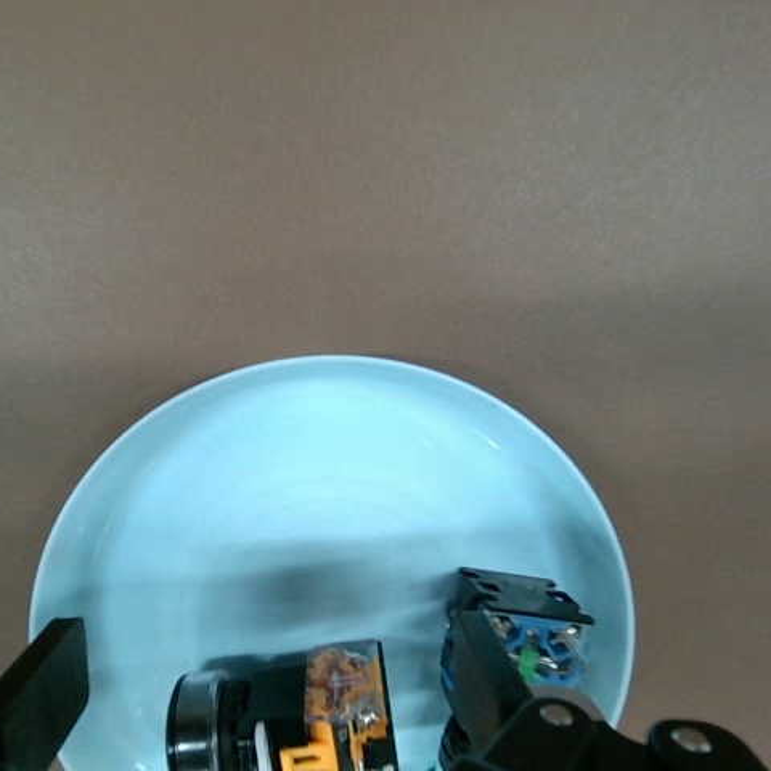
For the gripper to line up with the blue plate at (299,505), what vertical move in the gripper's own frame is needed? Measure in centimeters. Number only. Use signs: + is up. +2.3
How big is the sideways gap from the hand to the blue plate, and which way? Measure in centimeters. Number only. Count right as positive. +0.6
